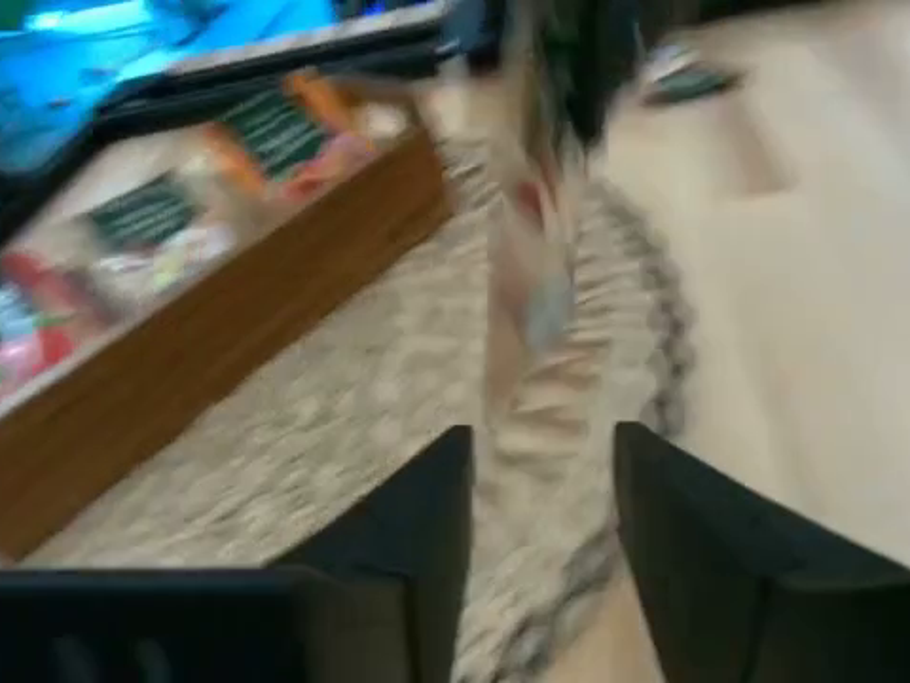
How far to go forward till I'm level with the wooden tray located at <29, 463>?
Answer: Roughly 85 millimetres ahead of the tips.
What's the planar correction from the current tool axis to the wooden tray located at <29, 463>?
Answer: You'd move 169 millimetres to the left and 53 millimetres down.
